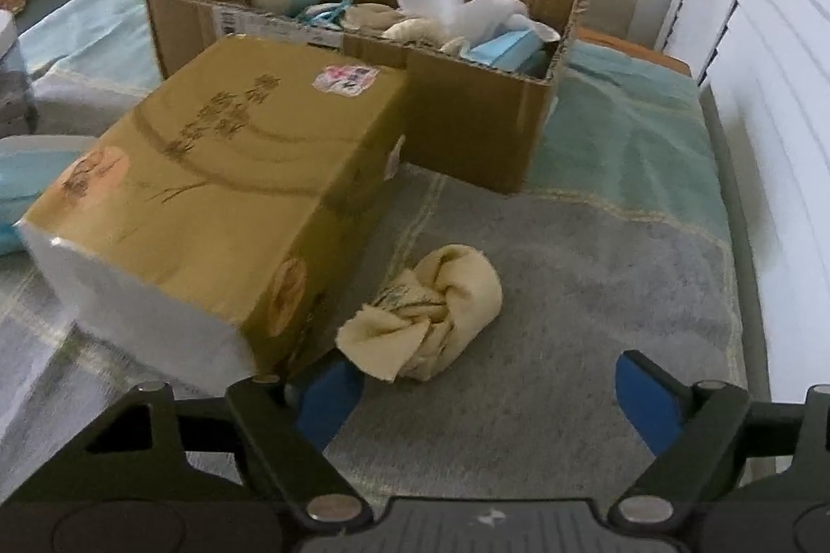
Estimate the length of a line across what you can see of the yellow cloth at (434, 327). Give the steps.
True size ~ 3.4 cm
Endpoints: (392, 280), (459, 356)
Apparent size = sqrt((459 - 392)**2 + (356 - 280)**2) = 101 px
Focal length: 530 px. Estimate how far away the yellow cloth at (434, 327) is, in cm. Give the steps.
Distance = focal length * true size / apparent size = 530 * 3.4 / 101 = 17.8 cm
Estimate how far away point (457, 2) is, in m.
0.280
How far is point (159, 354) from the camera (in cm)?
14.3
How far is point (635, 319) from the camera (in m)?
0.203
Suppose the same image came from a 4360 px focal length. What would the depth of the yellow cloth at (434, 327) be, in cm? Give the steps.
Distance = focal length * true size / apparent size = 4360 * 3.4 / 101 = 146.8 cm
